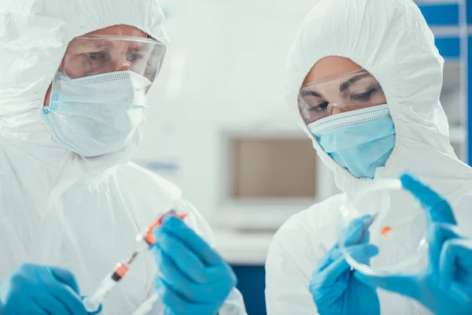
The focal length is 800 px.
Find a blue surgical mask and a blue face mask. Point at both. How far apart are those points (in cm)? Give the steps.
Blue surgical mask: pixel (96, 111), depth ≈ 107.1 cm
Blue face mask: pixel (357, 138), depth ≈ 107.6 cm
Offset in the image plane ≈ 35.3 cm
Depth offset = 107.6 - 107.1 = 0.5 cm
Straight-line distance = sqrt(offset in the image plane^2 + depth offset^2) = sqrt(35.3^2 + 0.5^2) = 35.3 cm
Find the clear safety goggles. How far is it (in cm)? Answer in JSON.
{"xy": [112, 56], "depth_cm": 107.8}
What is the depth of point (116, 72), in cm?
107.0
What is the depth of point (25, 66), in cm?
104.7
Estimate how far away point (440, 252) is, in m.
0.860
